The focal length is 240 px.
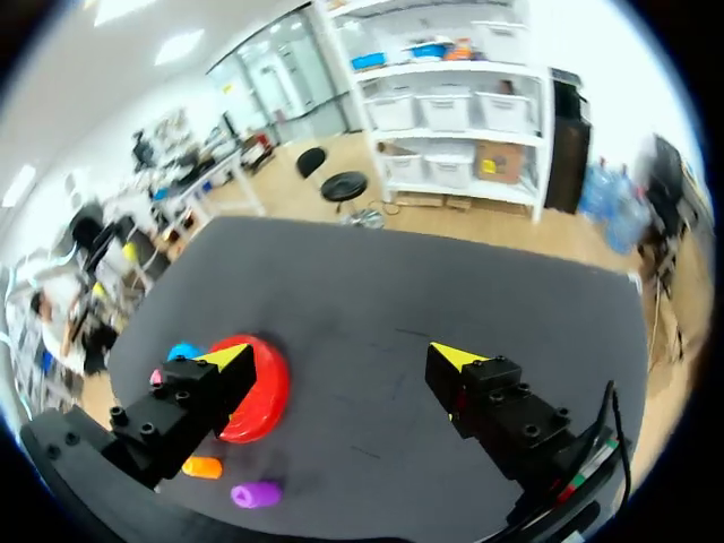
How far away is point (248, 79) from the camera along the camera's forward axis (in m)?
2.990

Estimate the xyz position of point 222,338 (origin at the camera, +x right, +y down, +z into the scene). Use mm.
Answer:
(-230, 136, 380)

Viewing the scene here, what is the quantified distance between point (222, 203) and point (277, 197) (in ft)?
3.537

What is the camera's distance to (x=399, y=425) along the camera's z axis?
0.718ft

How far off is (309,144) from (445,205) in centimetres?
290.1

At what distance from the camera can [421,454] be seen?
18.8cm

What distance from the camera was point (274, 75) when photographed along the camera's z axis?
2.867 m

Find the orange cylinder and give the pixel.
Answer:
(205, 466)

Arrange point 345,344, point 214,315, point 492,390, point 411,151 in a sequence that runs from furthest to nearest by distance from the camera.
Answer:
1. point 411,151
2. point 214,315
3. point 345,344
4. point 492,390

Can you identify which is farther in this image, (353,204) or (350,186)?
(353,204)

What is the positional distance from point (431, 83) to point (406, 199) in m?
0.898

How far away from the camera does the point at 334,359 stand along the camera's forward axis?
302 mm

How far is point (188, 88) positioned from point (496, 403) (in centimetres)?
517.9

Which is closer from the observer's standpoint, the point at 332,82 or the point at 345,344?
the point at 345,344

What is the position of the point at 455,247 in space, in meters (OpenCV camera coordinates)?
(0.176, -0.028, 0.368)

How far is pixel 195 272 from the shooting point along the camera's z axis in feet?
1.889

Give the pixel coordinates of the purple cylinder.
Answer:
(257,493)

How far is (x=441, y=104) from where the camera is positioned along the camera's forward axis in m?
0.982

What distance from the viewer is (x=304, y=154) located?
4.570 ft
